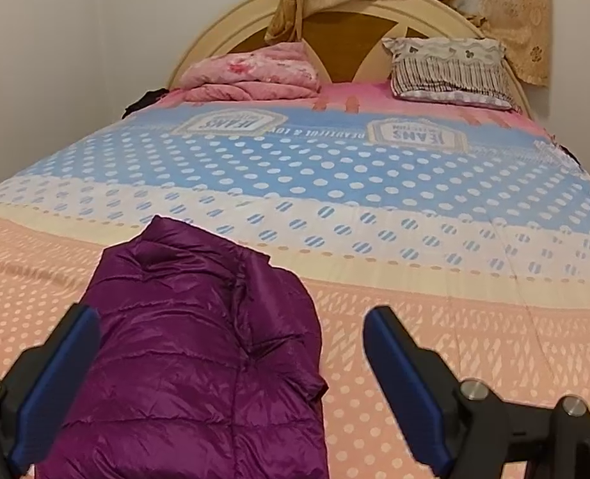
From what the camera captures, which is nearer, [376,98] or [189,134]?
[189,134]

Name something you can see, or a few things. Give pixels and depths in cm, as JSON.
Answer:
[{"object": "bed", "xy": [527, 344], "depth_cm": 40.4}]

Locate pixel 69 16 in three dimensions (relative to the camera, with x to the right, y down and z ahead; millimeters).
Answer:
(-1234, -1258, 1686)

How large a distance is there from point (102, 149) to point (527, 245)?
1.064m

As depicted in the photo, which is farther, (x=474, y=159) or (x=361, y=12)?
(x=361, y=12)

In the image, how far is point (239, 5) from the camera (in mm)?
1742

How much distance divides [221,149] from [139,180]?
24.8 centimetres

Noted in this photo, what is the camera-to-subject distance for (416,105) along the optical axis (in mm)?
1453

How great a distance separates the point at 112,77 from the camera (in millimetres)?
2122

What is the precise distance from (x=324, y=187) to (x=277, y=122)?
498mm

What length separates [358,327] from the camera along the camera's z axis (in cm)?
44.3

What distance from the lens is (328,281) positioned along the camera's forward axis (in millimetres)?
518

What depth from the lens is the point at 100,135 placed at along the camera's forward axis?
1.150m

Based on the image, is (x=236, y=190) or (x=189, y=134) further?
(x=189, y=134)

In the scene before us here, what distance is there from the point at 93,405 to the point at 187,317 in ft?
0.365

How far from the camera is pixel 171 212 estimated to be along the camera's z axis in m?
0.679

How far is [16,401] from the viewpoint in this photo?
0.213 ft

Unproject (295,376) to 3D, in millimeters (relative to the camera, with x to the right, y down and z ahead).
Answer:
(3, 105, 290)
